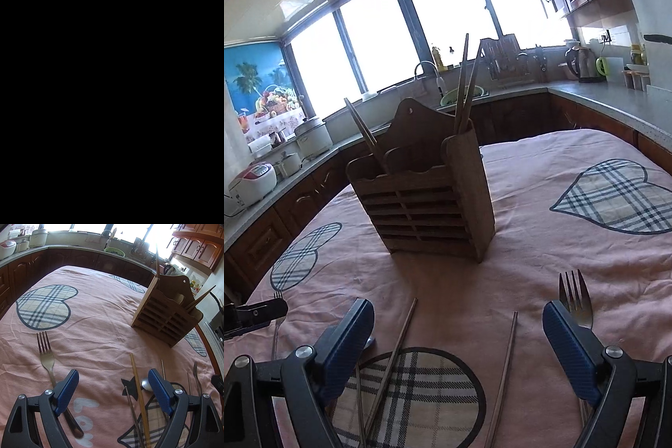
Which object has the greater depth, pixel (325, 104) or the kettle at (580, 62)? pixel (325, 104)
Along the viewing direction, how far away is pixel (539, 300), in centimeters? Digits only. 20.1
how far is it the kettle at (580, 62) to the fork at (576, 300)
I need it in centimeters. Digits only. 152.1
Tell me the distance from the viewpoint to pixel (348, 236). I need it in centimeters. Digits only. 42.7
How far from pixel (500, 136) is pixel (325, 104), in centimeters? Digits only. 190.5
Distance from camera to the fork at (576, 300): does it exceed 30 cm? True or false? false
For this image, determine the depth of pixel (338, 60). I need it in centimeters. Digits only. 182.7
